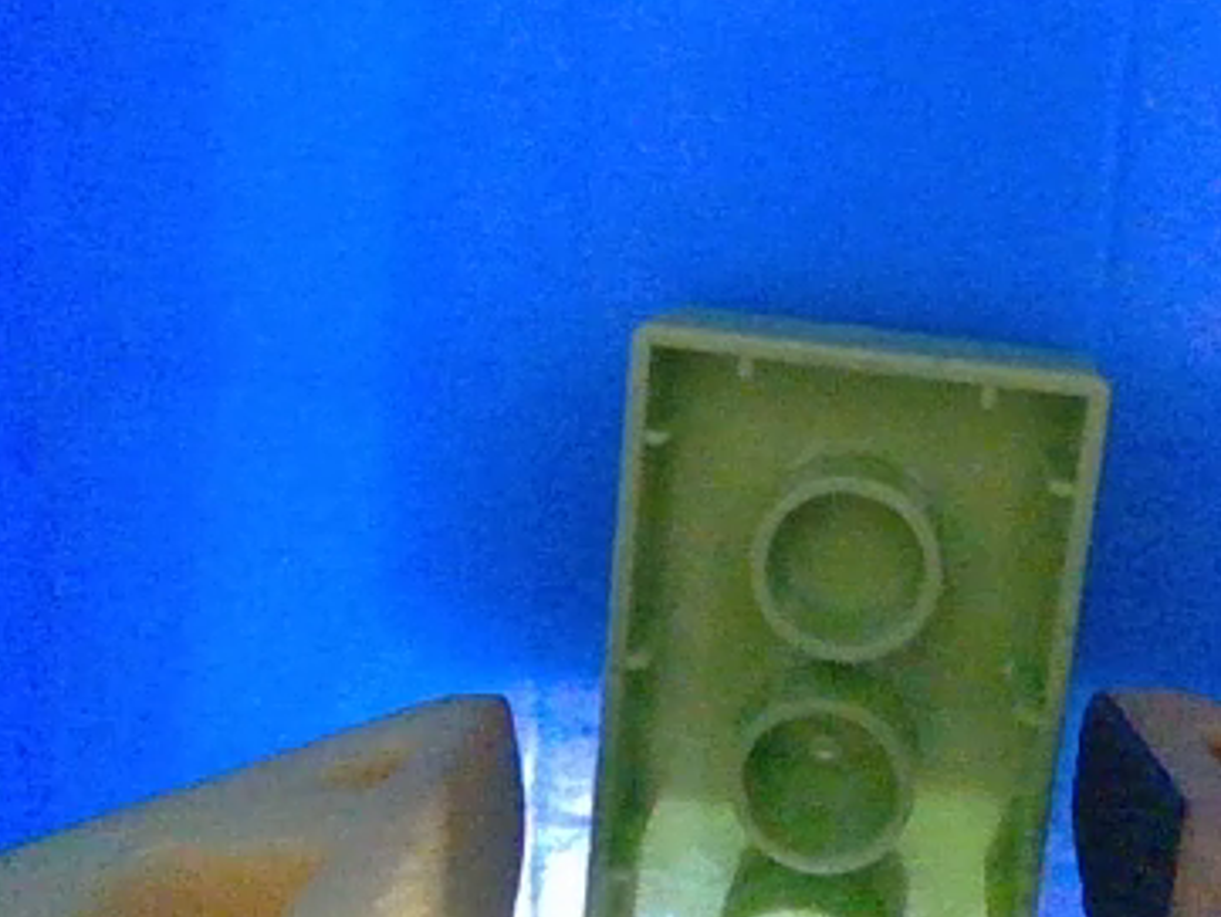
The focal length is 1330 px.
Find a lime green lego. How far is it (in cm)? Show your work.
Location: (850, 549)
Endpoints: (608, 689), (1056, 727)
Size in pixels = √((1056 - 608)² + (727 - 689)²) = 450 px
Physical size ≈ 3.1 cm
Distance = focal length × physical size / size in pixels = 1330 × 3.1 / 450 = 9.2 cm
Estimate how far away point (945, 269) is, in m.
0.098
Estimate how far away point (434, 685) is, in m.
0.108
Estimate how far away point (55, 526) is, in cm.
10.9
